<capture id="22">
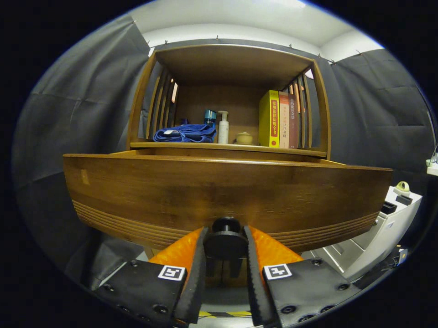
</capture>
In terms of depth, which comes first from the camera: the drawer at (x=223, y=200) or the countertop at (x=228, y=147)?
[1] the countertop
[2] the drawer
2
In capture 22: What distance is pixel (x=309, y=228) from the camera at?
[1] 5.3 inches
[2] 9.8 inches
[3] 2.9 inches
1
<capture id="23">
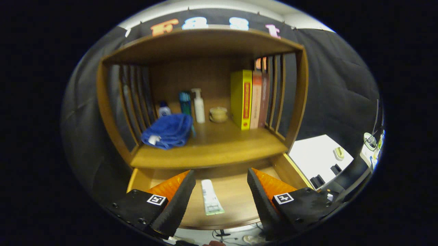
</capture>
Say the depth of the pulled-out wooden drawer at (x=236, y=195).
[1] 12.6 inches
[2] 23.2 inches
1
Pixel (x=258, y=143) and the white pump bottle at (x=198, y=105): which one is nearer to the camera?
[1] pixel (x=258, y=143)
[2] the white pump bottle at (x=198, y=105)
1
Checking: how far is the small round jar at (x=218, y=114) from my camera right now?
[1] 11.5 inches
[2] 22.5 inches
2
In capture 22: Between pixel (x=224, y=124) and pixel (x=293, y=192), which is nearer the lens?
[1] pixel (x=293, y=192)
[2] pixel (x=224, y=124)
1
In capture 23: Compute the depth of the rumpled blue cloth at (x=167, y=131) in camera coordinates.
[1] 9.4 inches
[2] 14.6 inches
2
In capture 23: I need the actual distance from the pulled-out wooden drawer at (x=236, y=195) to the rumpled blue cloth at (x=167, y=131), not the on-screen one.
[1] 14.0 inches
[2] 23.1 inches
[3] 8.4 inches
1
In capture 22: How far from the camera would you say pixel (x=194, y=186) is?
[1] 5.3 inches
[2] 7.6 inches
1
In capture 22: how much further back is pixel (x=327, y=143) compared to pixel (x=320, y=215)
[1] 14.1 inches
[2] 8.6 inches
2
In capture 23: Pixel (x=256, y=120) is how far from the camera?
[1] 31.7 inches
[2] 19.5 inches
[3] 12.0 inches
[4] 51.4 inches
2
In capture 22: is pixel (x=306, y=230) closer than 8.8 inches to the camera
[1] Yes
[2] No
1
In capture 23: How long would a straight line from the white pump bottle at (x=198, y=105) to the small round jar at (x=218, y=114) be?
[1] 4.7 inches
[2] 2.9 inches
1
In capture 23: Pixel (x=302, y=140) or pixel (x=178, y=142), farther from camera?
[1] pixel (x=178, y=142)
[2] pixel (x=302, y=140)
2
